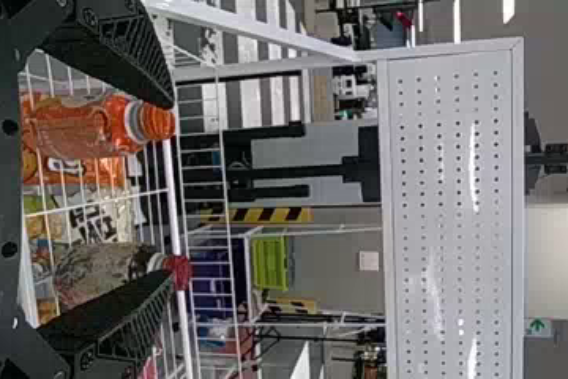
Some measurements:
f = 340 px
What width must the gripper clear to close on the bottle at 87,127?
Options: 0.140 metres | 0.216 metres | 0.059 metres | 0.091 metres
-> 0.059 metres
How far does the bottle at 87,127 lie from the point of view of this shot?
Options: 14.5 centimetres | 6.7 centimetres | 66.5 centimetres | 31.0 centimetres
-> 31.0 centimetres
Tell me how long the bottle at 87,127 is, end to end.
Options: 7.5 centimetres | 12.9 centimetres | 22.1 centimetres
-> 12.9 centimetres
